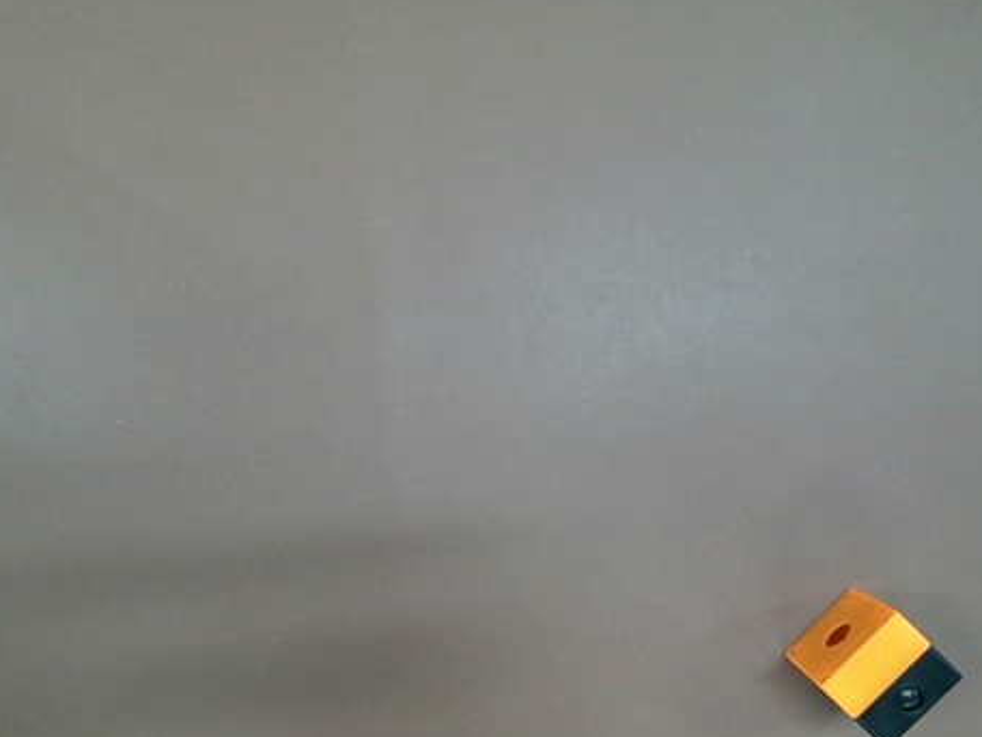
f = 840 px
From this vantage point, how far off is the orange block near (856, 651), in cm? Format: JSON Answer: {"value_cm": 54.8}
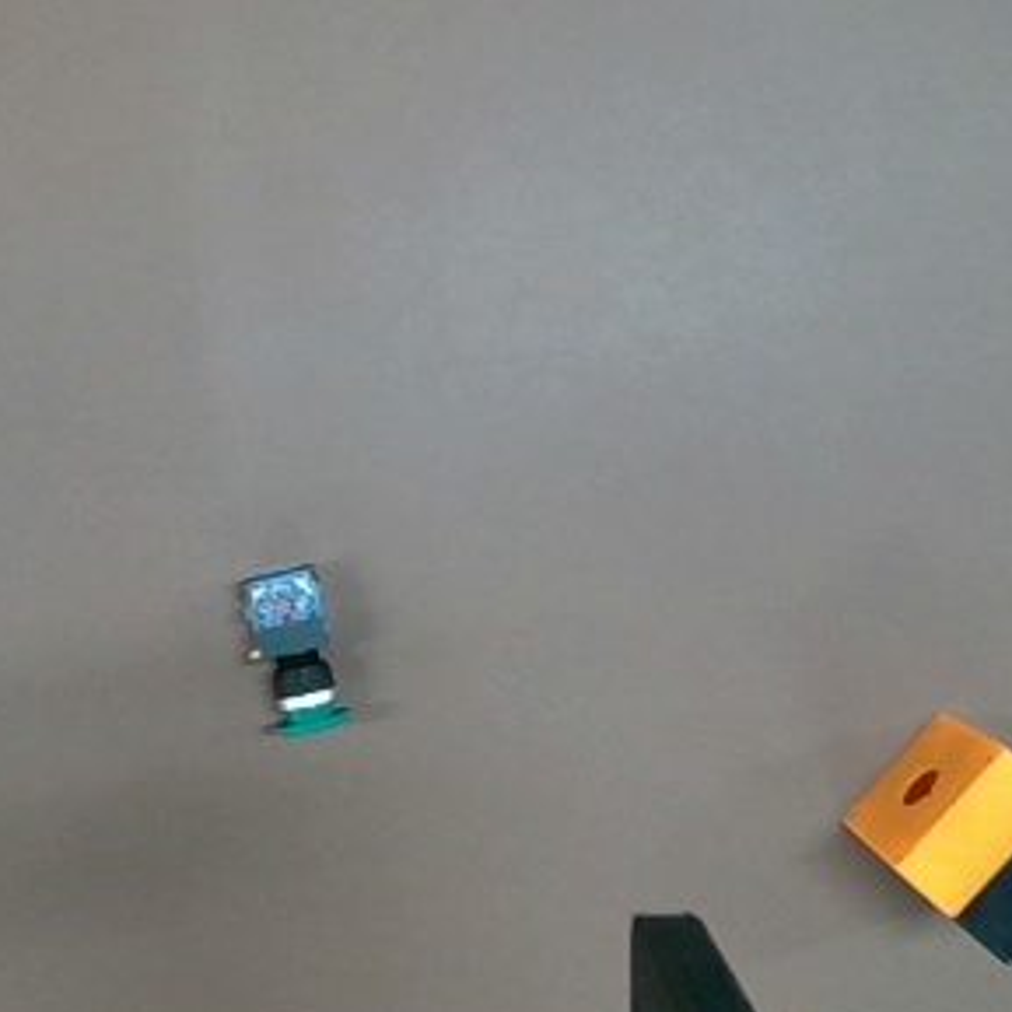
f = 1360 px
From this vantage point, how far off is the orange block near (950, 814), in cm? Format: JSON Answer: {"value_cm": 57.6}
